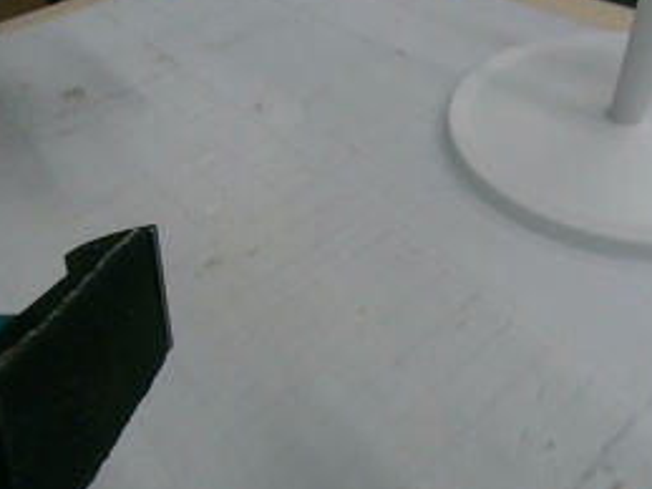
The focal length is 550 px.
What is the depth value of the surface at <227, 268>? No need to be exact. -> 11 inches
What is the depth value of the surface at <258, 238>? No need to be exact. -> 11 inches
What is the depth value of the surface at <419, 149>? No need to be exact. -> 13 inches
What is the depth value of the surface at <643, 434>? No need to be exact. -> 8 inches
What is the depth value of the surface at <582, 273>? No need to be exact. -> 10 inches
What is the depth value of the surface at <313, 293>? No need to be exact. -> 10 inches
